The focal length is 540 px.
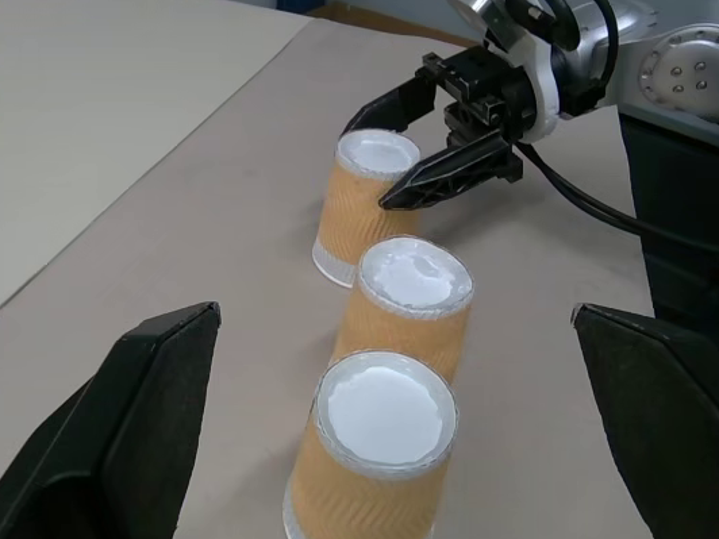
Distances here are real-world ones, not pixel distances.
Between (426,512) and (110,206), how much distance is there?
0.31 m

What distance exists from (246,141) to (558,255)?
0.28 m

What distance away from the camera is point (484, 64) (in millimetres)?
334

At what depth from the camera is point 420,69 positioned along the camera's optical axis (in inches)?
14.28

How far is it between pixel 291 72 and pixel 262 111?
98 mm

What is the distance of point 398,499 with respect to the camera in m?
0.18

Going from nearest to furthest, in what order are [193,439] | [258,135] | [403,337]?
[193,439]
[403,337]
[258,135]

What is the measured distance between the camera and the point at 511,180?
13.07 inches

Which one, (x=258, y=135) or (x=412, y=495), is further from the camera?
(x=258, y=135)

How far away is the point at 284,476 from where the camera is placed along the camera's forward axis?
0.799ft

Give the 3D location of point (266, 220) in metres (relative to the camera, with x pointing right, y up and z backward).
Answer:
(-0.067, 0.035, -0.387)

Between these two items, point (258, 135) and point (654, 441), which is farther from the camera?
point (258, 135)

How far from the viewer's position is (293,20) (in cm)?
70.8

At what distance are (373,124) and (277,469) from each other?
23.2 centimetres

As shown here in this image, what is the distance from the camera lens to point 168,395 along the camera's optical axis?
7.5 centimetres

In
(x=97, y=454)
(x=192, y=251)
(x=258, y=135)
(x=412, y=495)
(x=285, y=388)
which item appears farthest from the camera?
(x=258, y=135)

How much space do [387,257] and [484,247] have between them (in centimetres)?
16.8

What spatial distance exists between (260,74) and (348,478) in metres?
0.49

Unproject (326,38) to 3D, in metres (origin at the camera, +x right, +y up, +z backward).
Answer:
(-0.041, 0.288, -0.671)

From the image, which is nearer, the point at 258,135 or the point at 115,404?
the point at 115,404

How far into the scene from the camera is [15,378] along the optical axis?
270 mm

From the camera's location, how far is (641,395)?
82 millimetres

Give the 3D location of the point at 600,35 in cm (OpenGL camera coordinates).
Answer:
(14.5, 14.1, -32.7)
